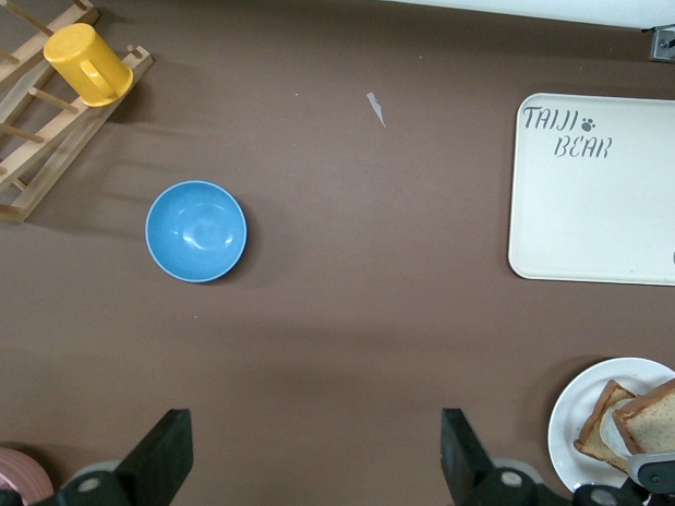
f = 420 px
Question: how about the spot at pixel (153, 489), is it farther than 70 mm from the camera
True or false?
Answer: True

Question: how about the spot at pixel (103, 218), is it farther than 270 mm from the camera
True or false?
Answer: True

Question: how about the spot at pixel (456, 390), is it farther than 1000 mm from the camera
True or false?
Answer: False

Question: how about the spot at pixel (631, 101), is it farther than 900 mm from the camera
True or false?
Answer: False

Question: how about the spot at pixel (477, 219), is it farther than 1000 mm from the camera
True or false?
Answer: False

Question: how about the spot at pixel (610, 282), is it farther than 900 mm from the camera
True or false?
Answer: False

